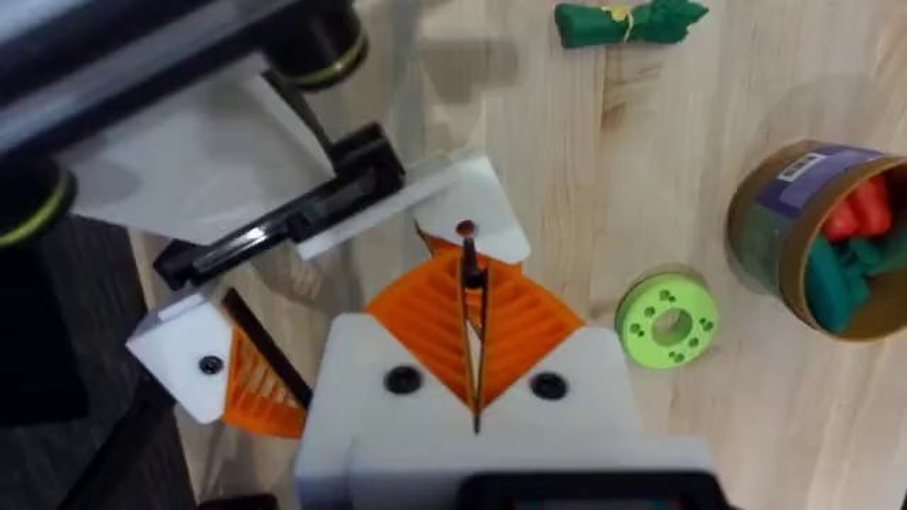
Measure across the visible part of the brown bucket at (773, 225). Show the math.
Actual span: about 14.8 cm
Edges: (817, 142), (817, 329)
Span in the image = 329 - 142 = 187 px
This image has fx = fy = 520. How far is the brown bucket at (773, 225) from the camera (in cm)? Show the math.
Distance = focal length * actual span / span in the image = 520 * 14.8 / 187 = 41.2 cm
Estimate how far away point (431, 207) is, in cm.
21.9
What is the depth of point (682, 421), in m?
0.518
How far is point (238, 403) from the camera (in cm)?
24.8
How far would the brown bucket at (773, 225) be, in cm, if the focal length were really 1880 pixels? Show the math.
Distance = focal length * actual span / span in the image = 1880 * 14.8 / 187 = 148.8 cm
